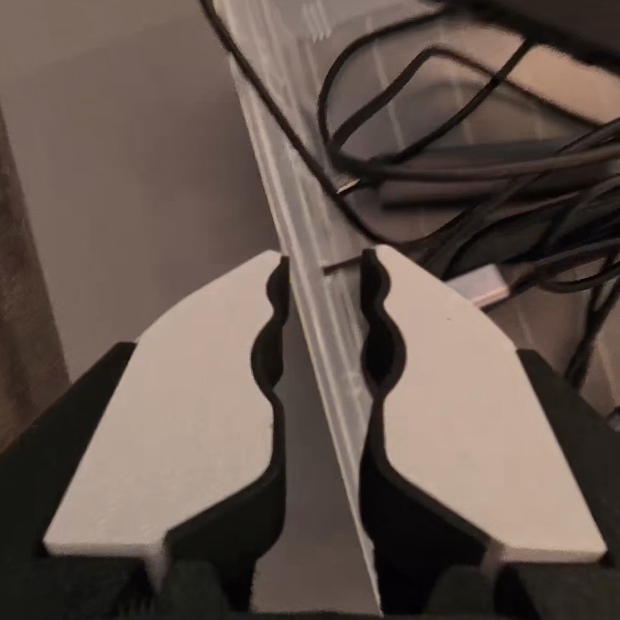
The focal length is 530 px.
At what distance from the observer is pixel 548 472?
72mm

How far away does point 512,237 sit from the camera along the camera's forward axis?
7.81 inches

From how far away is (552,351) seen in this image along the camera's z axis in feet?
0.87

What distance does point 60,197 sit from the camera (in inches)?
12.65

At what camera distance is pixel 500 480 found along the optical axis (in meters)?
0.07

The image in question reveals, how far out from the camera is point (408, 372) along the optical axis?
3.49 inches

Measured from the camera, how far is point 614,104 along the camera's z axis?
25.2cm

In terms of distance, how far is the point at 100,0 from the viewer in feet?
1.01
